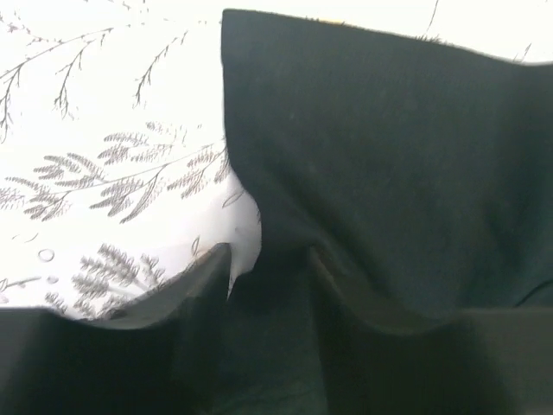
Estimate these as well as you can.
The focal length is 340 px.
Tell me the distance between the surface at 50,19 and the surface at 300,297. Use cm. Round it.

Around 15 centimeters.

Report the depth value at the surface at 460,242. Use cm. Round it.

Around 16 centimeters.

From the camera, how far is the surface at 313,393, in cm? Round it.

Around 17 centimeters.

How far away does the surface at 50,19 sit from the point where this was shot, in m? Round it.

Around 0.13 meters.

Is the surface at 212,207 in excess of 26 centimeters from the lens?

No.

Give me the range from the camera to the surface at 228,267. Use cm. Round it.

Around 14 centimeters.

